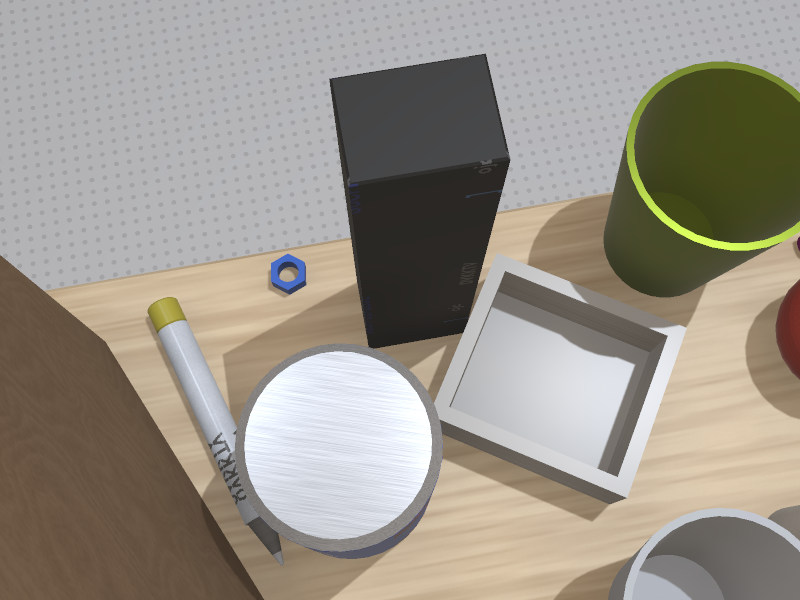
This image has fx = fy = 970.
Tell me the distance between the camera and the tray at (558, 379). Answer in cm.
about 45.6 cm
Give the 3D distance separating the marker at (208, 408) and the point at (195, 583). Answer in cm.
about 14.0 cm
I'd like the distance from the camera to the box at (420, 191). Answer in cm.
about 28.5 cm
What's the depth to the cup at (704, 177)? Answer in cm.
about 45.9 cm
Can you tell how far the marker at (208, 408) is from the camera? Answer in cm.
about 43.9 cm
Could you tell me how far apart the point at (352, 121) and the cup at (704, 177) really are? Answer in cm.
about 24.1 cm
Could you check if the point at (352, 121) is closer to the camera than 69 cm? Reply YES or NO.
YES
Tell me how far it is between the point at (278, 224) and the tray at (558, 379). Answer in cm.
about 72.0 cm
